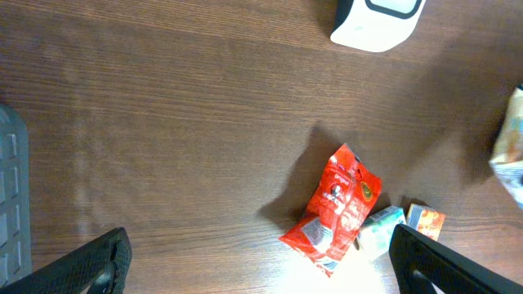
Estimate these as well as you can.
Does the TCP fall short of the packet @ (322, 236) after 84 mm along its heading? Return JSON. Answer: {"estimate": true}
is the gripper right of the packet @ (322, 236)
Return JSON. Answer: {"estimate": false}
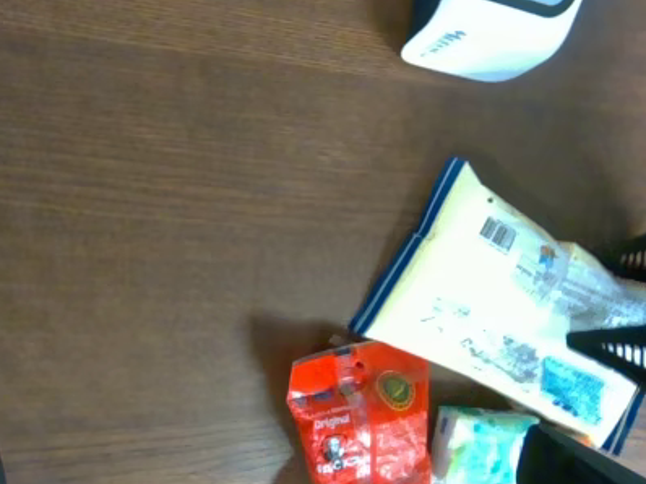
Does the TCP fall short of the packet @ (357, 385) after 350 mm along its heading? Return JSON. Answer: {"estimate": false}
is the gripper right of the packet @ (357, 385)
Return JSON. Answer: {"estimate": false}
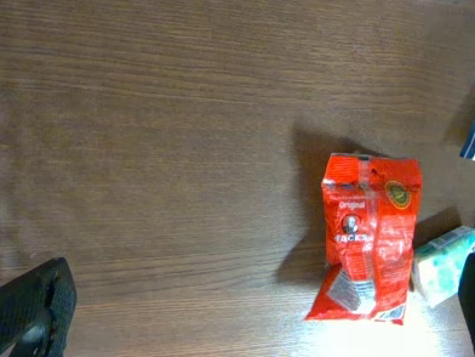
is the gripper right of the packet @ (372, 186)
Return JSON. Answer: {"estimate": false}
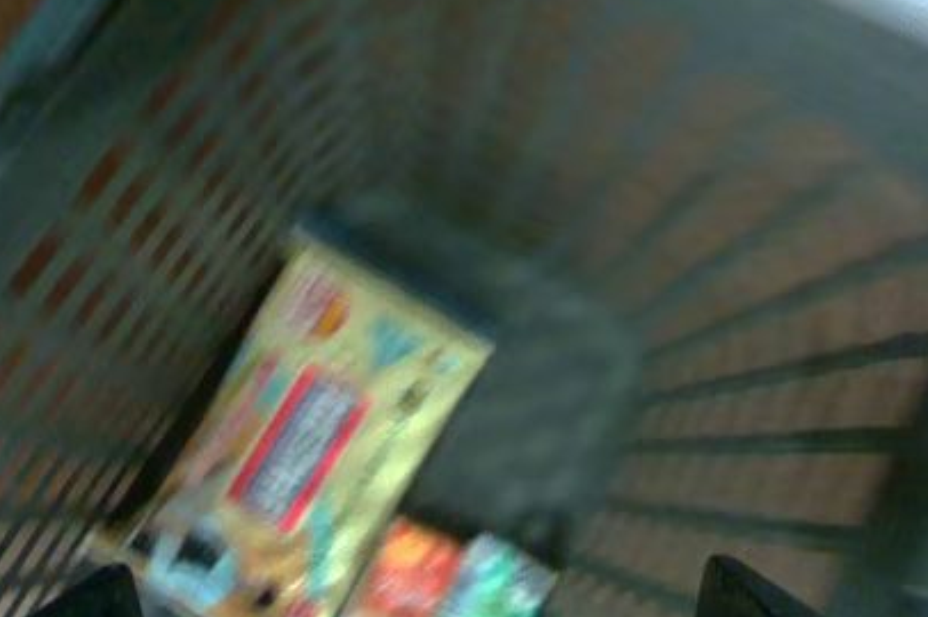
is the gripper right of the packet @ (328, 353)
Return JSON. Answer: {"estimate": true}
